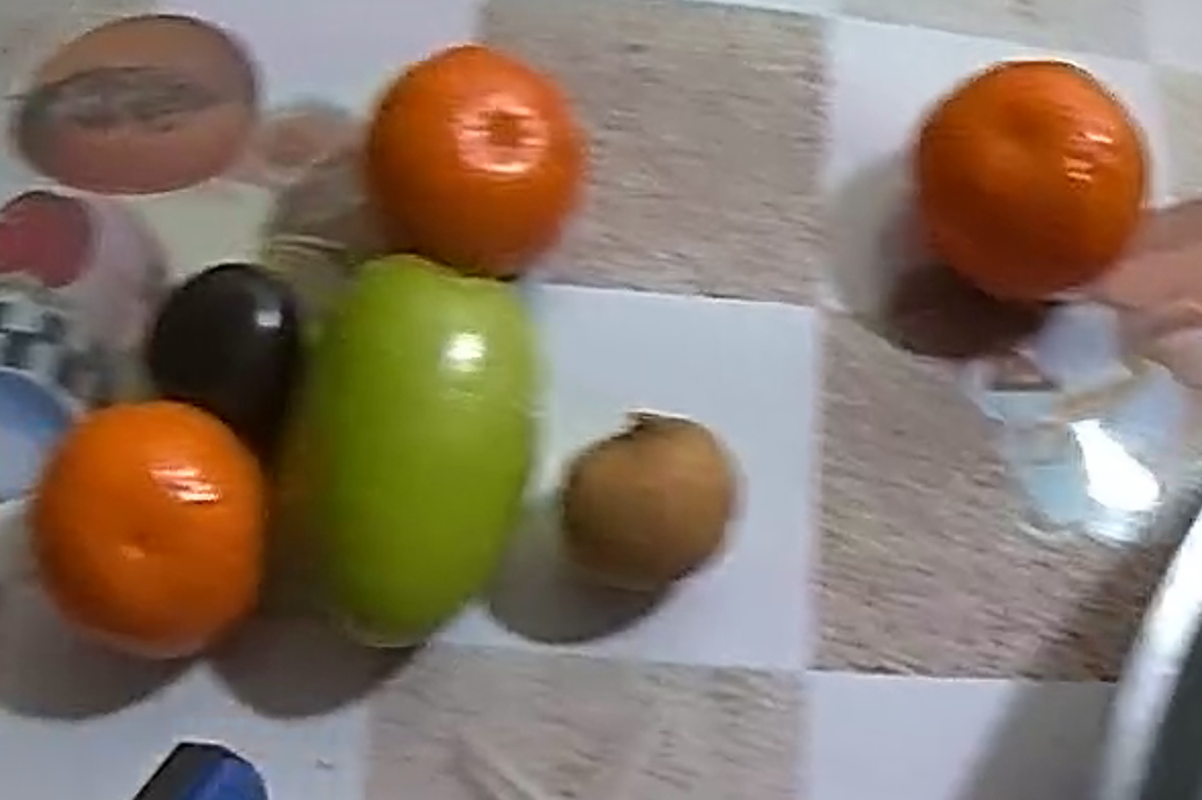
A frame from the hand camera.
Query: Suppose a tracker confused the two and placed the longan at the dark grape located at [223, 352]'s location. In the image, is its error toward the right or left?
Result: left
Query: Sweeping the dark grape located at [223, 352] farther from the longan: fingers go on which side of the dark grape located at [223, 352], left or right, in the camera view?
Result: right
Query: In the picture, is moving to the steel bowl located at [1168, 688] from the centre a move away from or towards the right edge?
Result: towards
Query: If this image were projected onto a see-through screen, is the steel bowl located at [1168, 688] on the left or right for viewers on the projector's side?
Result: right
